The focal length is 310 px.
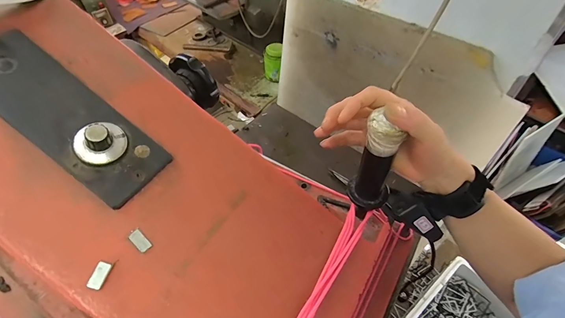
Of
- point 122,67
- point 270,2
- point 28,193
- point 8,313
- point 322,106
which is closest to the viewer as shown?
point 28,193

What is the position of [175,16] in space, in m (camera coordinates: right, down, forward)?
(-0.537, -0.713, 1.534)

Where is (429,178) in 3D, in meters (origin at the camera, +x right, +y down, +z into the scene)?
(0.156, 0.021, 0.324)

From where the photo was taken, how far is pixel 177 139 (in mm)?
314

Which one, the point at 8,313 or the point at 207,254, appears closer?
the point at 207,254

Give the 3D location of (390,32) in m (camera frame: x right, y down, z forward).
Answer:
(0.234, -0.274, 0.667)

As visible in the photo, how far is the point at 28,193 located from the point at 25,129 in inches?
2.34

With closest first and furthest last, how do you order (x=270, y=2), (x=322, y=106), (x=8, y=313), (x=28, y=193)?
(x=28, y=193) < (x=8, y=313) < (x=322, y=106) < (x=270, y=2)

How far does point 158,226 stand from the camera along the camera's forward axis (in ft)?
0.906

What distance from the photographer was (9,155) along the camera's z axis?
0.258 metres

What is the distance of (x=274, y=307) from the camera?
0.279 meters

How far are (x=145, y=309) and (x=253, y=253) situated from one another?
0.327 ft

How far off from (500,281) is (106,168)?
0.447 m

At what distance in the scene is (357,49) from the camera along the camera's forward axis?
0.736 meters

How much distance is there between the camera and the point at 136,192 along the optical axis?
0.915ft

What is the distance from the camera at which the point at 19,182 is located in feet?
0.832

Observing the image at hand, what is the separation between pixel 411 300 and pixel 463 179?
1209mm

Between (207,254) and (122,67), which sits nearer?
(207,254)

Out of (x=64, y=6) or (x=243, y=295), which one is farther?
(x=64, y=6)

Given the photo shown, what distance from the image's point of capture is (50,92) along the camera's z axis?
28.9 cm

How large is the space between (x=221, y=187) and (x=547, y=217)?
1.740 meters

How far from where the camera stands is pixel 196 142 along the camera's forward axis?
31.5 centimetres

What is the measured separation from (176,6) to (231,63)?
592 millimetres
